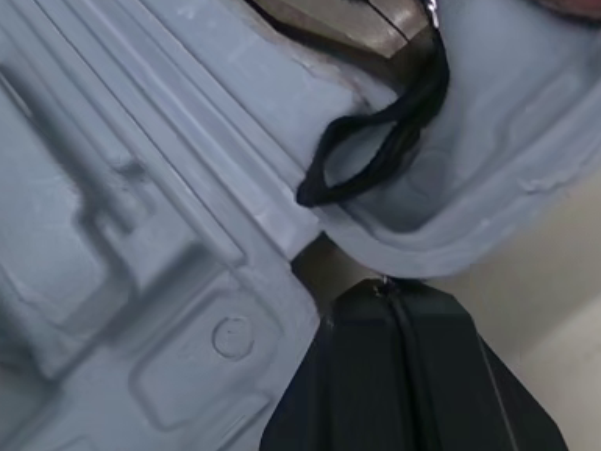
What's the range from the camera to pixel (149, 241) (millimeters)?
approximately 113 millimeters

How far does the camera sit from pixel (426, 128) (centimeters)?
approximately 10.5 centimeters

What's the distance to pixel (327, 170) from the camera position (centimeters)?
approximately 10.3 centimeters

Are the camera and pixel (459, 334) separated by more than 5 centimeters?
yep

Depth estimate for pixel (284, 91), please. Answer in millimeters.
approximately 110 millimeters

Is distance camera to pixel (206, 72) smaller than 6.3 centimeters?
nope

